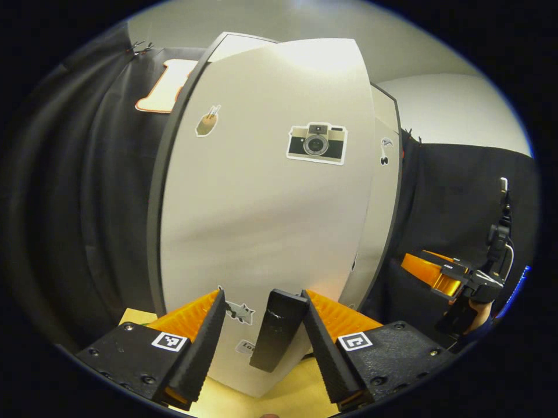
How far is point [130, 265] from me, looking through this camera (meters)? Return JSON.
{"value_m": 0.466}
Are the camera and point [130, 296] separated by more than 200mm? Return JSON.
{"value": true}
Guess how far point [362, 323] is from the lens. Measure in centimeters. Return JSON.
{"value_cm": 8.4}
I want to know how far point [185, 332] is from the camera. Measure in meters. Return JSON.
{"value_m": 0.070}
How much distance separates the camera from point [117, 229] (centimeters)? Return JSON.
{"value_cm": 43.5}
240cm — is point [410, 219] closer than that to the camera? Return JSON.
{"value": true}
